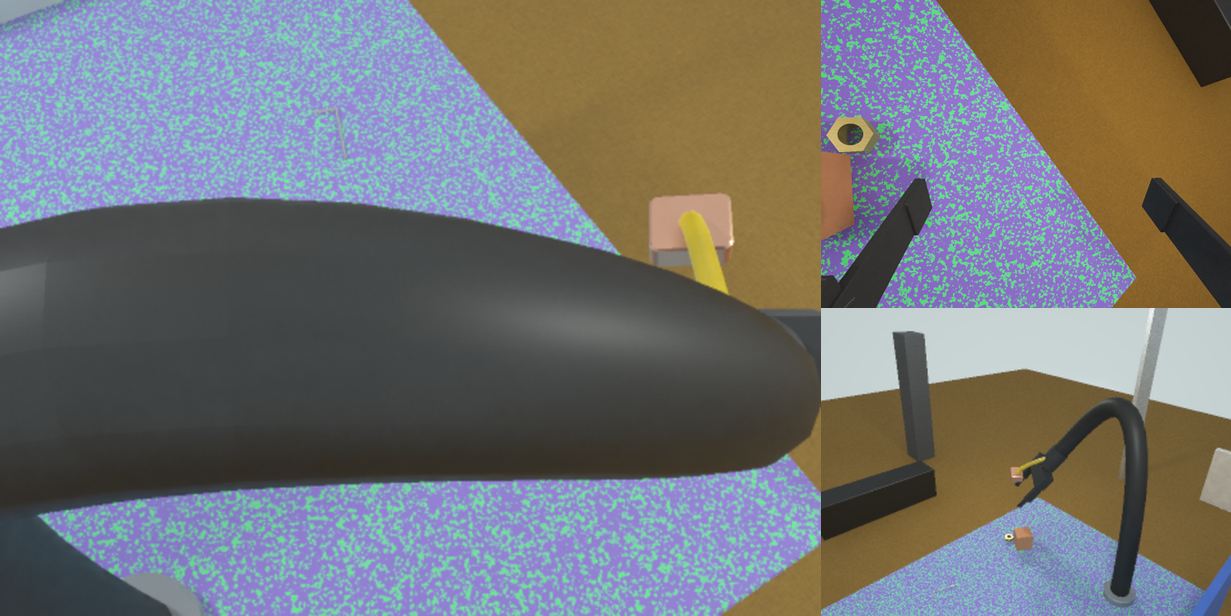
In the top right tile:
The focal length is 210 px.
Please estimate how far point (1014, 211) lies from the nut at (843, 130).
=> 15.2 cm
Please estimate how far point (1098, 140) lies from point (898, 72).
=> 94.3 cm
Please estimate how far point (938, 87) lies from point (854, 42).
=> 7.2 cm
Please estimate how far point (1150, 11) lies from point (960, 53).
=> 138.5 cm
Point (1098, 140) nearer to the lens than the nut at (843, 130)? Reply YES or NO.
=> NO
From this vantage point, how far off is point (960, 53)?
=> 19.9 cm
